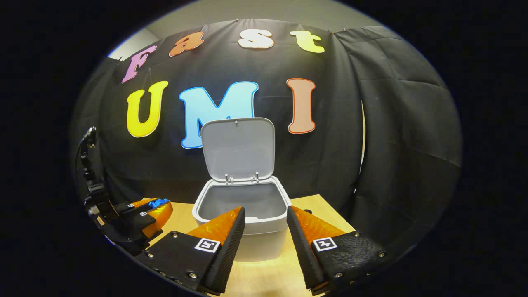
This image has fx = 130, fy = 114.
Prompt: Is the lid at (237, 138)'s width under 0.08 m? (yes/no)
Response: no

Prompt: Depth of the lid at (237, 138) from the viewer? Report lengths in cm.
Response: around 32.6 cm

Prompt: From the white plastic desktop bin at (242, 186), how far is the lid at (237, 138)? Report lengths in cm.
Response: around 15.9 cm

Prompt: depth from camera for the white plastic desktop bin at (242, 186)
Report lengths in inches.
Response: around 14.7 in

